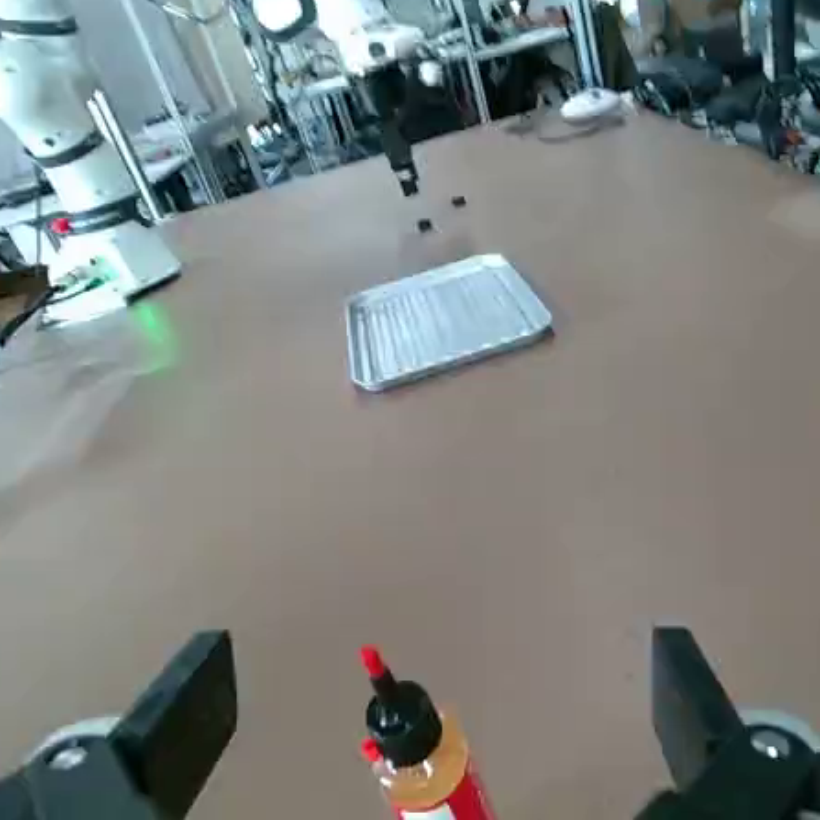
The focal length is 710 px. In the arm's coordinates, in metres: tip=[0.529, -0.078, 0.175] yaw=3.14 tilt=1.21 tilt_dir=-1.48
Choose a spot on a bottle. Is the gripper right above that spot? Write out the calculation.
Bottle: at (415, 747)
Where the gripper would land: below the image
Gap right in the image ≈ -0.036 m
Gap up in the image ≈ 0.035 m
Image right, in the arm's axes = (cos(yaw), sin(yaw)) = (cos(3.14), sin(3.14)) = (-1.000, 0.002)
Image up, in the arm's axes = (-sin(yaw), cos(yaw)) = (-0.002, -1.000)
Move = gap right × image right + gap up × image up = -0.036 × (-1.000, 0.002) + 0.035 × (-0.002, -1.000) = (0.036, -0.035) m
Target = tip + move = (0.529, -0.078) + (0.036, -0.035) = (0.565, -0.113) m
Length of the move = √(0.036² + (-0.035)²) = 0.050 m
Lined up (within 0.02 m)? 0.050 ≥ 0.02, so no
